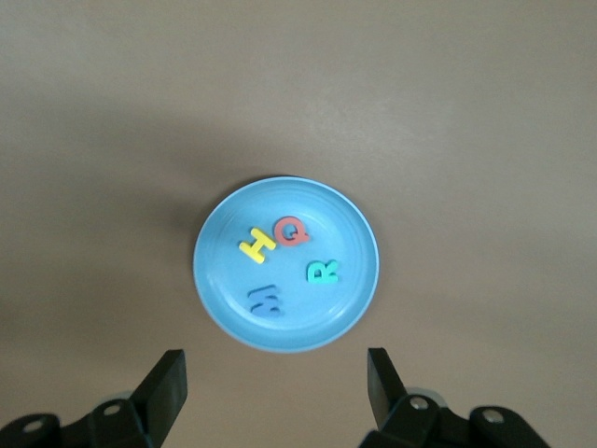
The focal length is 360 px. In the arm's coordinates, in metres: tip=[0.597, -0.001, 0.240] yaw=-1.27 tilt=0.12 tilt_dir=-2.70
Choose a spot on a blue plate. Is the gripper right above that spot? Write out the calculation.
Blue plate: pixel (286, 260)
Where the gripper would land: (284, 230)
Error right in the image: about 0.001 m
Error up in the image: about -0.035 m
Image right, in the arm's axes = (cos(yaw), sin(yaw)) = (cos(-1.27), sin(-1.27)) = (0.296, -0.955)
Image up, in the arm's axes = (-sin(yaw), cos(yaw)) = (0.955, 0.296)
Move = error right * image right + error up * image up = 0.001 * (0.296, -0.955) + (-0.035) * (0.955, 0.296) = (-0.033, -0.011) m
Target = tip + move = (0.597, -0.001) + (-0.033, -0.011) = (0.564, -0.012) m
Distance to move = sqrt((-0.033)^2 + (-0.011)^2) = 0.035 m
Lined up (within 0.02 m)? 0.035 >= 0.02, so no
